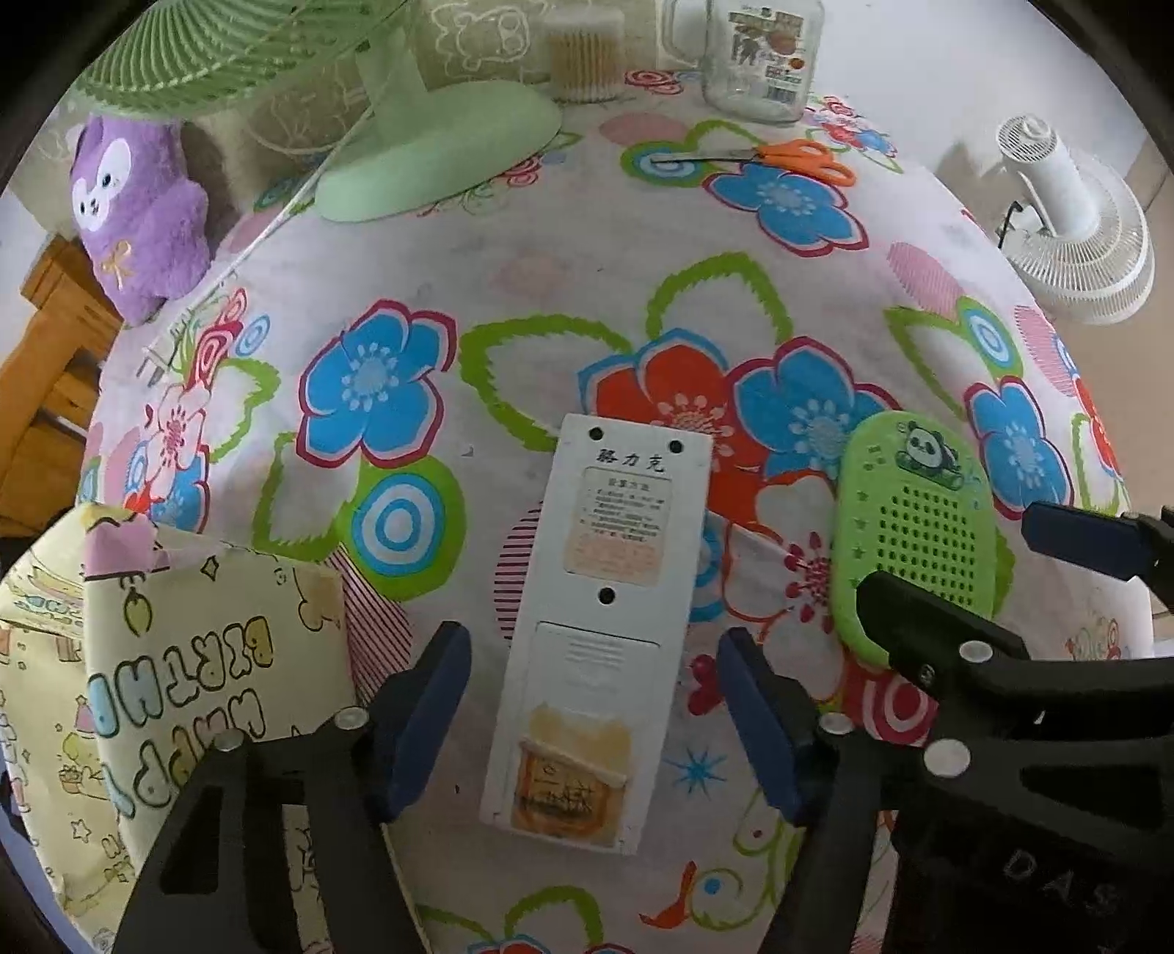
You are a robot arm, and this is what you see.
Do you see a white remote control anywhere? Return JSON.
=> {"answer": true}
